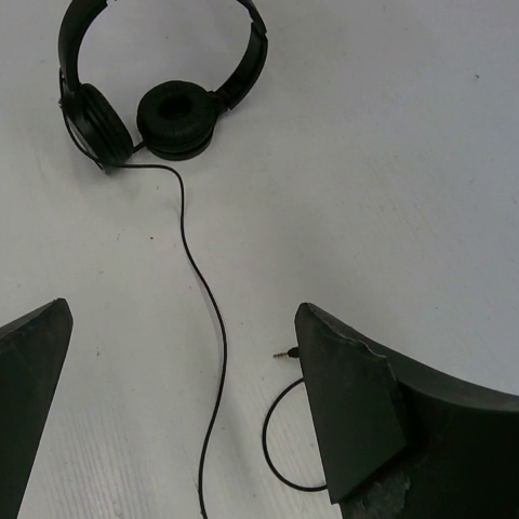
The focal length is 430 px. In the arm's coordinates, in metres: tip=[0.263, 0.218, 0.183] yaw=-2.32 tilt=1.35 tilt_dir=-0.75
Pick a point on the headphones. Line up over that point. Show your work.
Headphones: at (180, 112)
Where the gripper would land: (193, 394)
Gap right in the picture ≈ -0.014 m
Gap up in the picture ≈ 0.230 m
Picture right, in the arm's axes = (cos(yaw), sin(yaw)) = (cos(-2.32), sin(-2.32)) = (-0.681, -0.732)
Picture up, in the arm's axes = (-sin(yaw), cos(yaw)) = (0.732, -0.681)
Move = gap right × picture right + gap up × picture up = -0.014 × (-0.681, -0.732) + 0.230 × (0.732, -0.681) = (0.178, -0.146) m
Target = tip + move = (0.263, 0.218) + (0.178, -0.146) = (0.441, 0.072) m
Length of the move = √(0.178² + (-0.146)²) = 0.230 m
Lined up already (within 0.02 m)? 0.230 ≥ 0.02, so no
